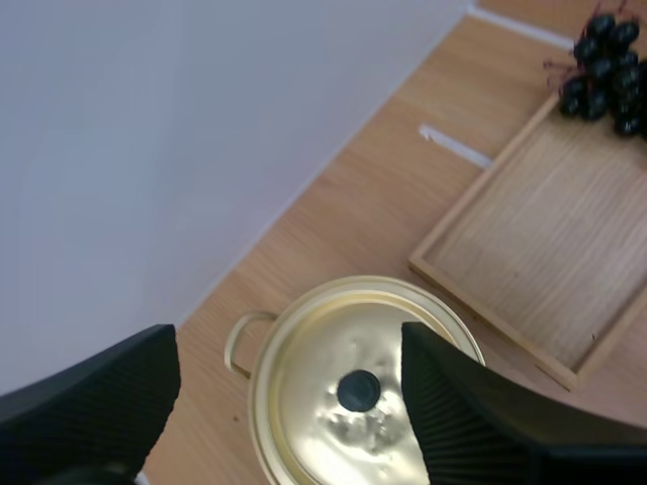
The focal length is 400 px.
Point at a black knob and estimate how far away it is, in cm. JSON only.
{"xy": [359, 390], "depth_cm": 27.9}
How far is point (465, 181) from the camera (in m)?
0.430
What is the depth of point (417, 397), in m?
0.100
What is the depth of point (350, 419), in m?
0.295
